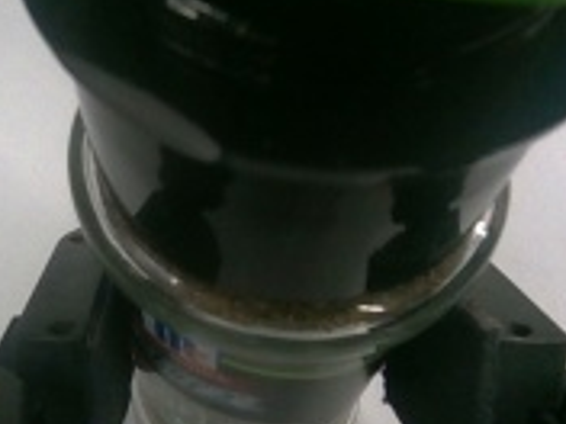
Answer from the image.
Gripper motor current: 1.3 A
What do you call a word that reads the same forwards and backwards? A palindrome
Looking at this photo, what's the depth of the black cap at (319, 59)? About 0.041 m
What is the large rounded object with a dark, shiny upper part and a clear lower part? It looks like a spice jar with a black cap.
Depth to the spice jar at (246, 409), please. About 0.071 m
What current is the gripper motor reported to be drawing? 1.3 A
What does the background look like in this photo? The background is a plain, pale whitish-grey surface.
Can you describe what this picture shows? A close, slightly blurry view shows a clear container with a big black top and brownish contents, between two dark gripper fingers against a pale background.
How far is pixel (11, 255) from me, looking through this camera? About 0.143 m
